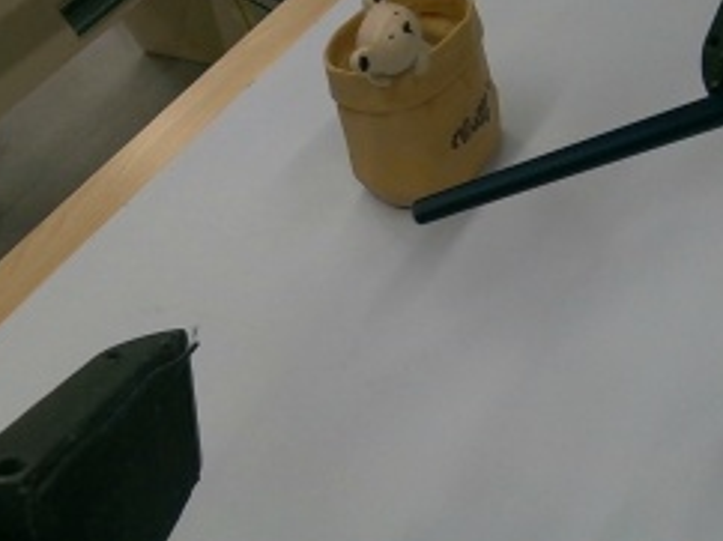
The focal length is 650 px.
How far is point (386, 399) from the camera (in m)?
0.273
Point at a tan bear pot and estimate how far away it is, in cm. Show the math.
Position in the image: (416, 121)
Edges: (337, 115), (487, 73)
Span in the image = sqrt((487 - 337)^2 + (115 - 73)^2) = 156 px
Real span ≈ 7.4 cm
Depth = focal length * real span / span in the image = 650 * 7.4 / 156 = 30.8 cm
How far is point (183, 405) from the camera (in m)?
0.090
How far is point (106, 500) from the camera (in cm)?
7.2
